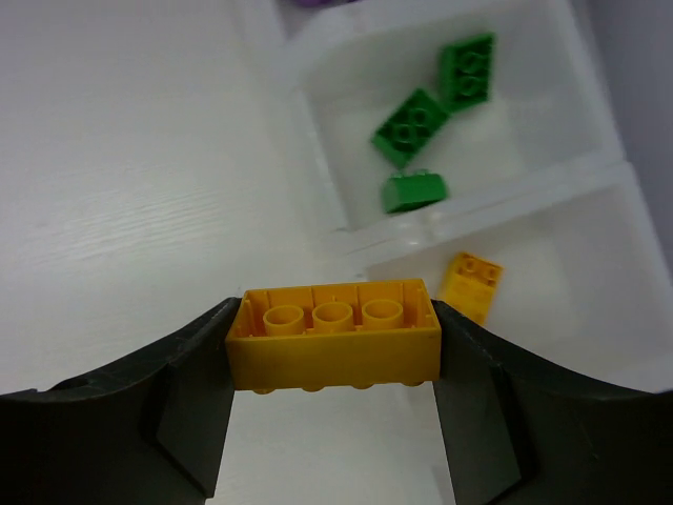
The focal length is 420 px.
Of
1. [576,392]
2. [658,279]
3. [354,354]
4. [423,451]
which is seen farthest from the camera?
[423,451]

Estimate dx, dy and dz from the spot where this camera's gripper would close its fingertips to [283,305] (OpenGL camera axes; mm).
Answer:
(-17, 2, 3)

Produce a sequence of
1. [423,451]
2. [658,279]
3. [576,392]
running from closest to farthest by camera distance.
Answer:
[576,392]
[658,279]
[423,451]

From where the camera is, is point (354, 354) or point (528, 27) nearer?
point (354, 354)

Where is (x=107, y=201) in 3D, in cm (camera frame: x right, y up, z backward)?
(-15.7, 3.4, -28.7)

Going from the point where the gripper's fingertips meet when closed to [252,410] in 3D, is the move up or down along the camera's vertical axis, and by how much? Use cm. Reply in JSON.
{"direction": "down", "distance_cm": 8.9}

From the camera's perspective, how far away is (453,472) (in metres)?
0.112

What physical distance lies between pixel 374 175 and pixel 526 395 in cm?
24.5

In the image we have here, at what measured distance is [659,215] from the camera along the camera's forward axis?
0.329m

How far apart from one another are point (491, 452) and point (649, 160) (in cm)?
35.5

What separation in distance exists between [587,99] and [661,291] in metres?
0.119

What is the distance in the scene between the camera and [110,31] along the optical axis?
295mm

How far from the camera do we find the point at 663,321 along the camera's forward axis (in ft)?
0.775

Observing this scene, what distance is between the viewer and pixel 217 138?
11.62 inches

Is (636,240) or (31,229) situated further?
(31,229)

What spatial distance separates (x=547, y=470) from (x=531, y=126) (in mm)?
293

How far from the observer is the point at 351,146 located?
299mm

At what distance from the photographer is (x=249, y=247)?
29.2 centimetres

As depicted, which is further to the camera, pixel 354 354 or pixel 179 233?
pixel 179 233

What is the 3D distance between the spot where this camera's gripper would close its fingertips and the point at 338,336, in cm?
3.0

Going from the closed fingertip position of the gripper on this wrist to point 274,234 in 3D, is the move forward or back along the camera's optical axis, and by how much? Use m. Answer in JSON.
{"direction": "forward", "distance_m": 0.144}

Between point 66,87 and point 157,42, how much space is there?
0.071 metres

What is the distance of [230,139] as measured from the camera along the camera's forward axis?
0.296m

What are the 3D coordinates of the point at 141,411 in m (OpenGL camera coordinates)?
(-0.034, -0.028, -0.072)

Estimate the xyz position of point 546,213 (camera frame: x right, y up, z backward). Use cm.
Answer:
(15.5, 2.7, -29.8)

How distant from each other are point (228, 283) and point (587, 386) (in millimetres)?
247

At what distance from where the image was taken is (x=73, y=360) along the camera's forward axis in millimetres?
278
